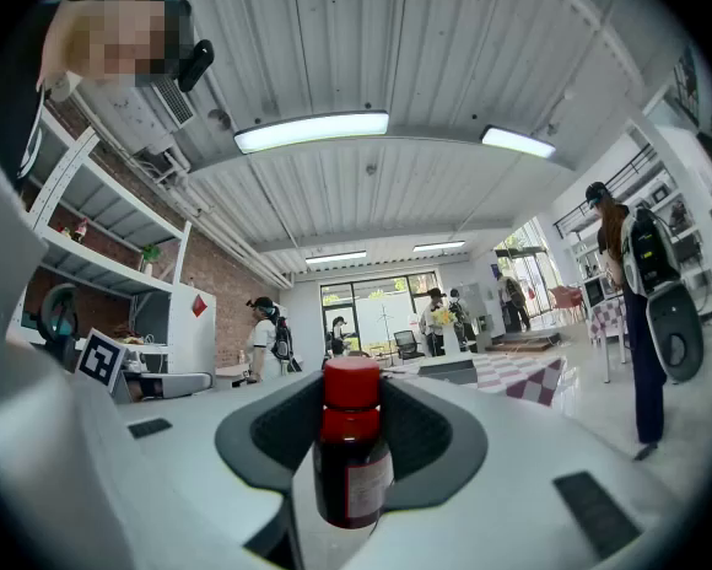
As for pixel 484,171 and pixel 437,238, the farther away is pixel 437,238.
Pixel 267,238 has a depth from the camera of three hundred thirty-two centimetres.
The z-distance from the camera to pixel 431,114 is one hundred forty-three centimetres.
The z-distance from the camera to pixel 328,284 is five hundred four centimetres.
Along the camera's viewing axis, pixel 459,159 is two hundred one centimetres out.
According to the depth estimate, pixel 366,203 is two hundred seventy-seven centimetres from the camera.
